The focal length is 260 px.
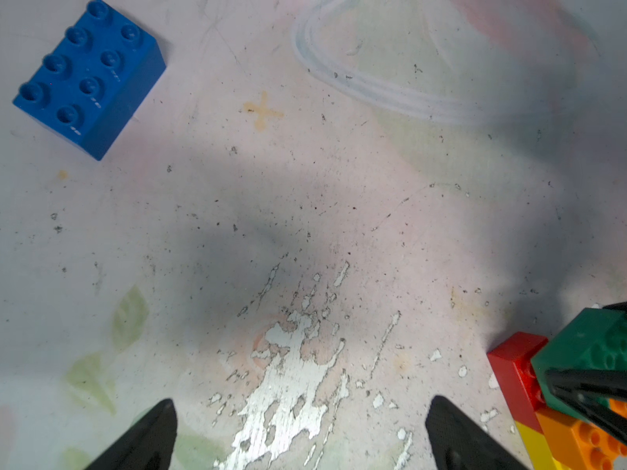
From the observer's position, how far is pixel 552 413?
155 millimetres

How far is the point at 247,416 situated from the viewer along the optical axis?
142 millimetres

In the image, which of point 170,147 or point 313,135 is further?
point 313,135

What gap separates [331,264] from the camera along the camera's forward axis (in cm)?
16.5

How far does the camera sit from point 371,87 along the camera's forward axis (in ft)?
0.616

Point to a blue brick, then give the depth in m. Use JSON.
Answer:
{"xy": [87, 76], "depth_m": 0.123}

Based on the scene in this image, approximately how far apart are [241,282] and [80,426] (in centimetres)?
10.3

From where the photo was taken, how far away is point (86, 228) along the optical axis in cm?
13.5

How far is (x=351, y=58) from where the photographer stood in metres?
0.187

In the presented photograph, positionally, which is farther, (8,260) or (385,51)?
(385,51)

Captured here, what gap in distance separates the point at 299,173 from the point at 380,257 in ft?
0.238

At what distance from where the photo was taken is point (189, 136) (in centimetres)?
15.4

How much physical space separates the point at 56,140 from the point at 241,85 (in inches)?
4.08

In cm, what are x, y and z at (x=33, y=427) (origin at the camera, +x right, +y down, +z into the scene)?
(-13.8, 8.8, 11.8)

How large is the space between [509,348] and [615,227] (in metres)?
0.147

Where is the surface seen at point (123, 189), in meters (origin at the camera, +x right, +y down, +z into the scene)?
(-0.105, -0.023, 0.142)

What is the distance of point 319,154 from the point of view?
0.172 meters

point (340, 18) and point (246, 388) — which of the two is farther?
point (340, 18)
